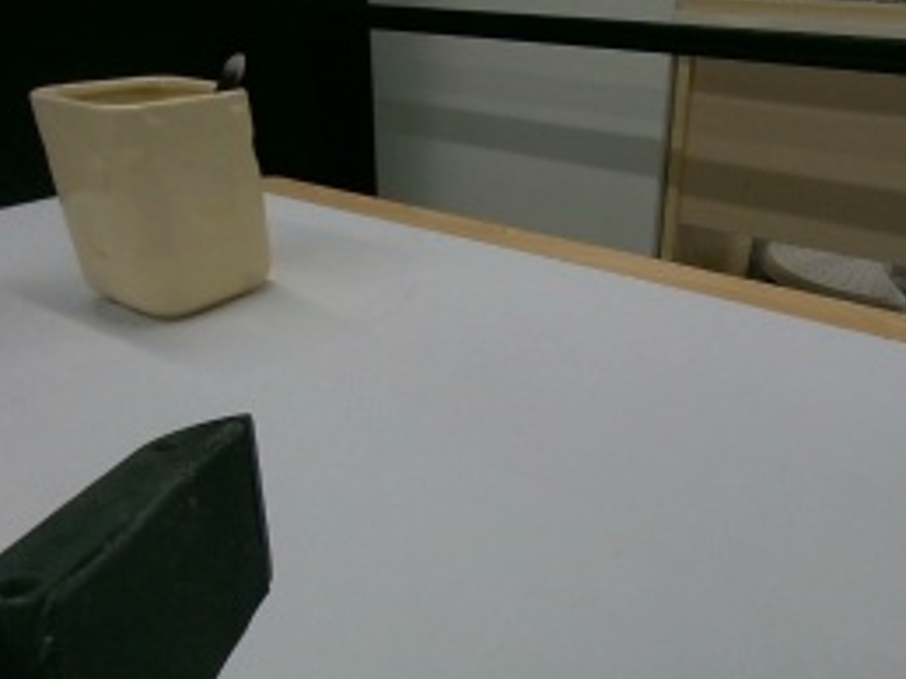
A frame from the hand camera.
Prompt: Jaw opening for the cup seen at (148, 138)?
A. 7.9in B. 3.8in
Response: B.

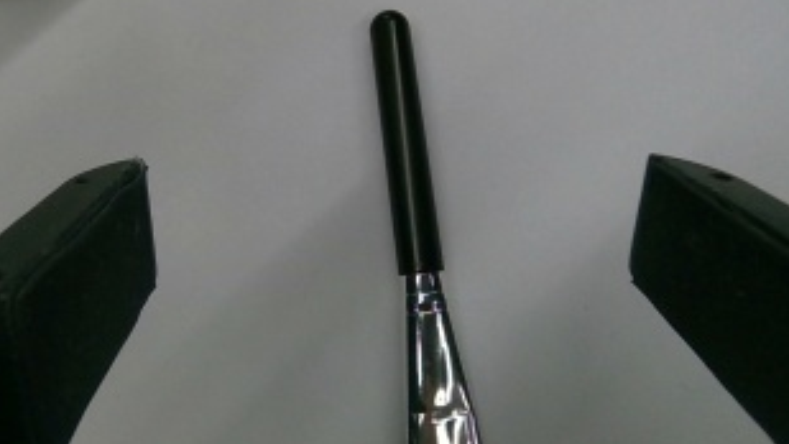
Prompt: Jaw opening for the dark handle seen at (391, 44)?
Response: 0.4in

